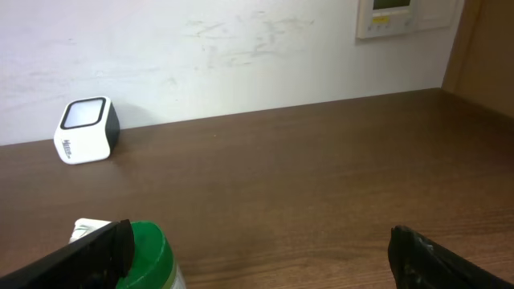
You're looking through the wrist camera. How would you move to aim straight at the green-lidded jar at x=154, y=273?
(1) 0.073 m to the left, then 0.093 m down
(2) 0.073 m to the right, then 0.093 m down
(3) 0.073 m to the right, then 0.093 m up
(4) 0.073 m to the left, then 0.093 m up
1

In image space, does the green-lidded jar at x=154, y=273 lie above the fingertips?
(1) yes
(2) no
2

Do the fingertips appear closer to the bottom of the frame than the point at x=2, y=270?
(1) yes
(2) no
2

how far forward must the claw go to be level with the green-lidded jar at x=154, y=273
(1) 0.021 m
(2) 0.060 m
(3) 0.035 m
2

